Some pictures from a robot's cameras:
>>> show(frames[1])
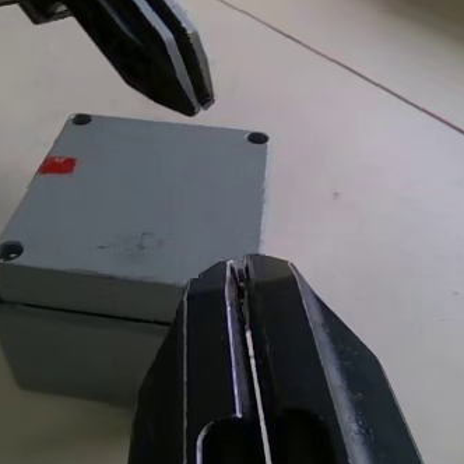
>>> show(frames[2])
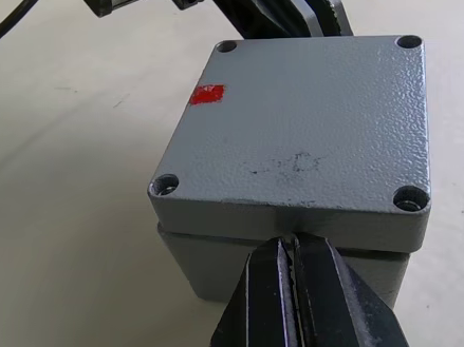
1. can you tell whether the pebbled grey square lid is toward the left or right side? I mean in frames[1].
left
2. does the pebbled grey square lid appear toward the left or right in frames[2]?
right
